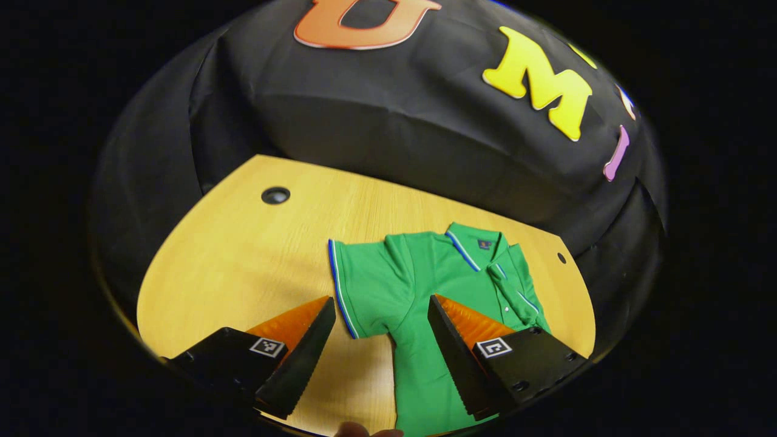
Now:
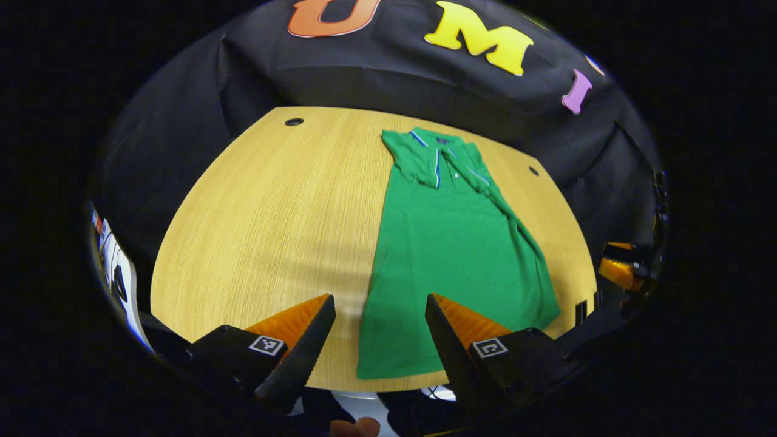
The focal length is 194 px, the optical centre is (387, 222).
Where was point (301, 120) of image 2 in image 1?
[286, 192]
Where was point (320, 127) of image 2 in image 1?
[317, 214]
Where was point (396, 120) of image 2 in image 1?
[424, 205]
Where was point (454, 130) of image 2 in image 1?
[489, 216]
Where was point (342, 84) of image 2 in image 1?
[353, 135]
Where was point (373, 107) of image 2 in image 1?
[392, 175]
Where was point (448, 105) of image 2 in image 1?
[489, 183]
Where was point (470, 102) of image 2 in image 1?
[515, 180]
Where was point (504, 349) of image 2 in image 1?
on the gripper
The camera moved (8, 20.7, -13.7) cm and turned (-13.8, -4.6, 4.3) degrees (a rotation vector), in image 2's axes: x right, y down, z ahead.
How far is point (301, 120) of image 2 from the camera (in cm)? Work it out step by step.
Same point in image 1: (286, 192)
Lens distortion: too large to triangulate
Depth: about 44.3 cm
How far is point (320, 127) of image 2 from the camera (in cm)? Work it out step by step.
Same point in image 1: (317, 214)
Lens distortion: too large to triangulate
Depth: about 43.3 cm
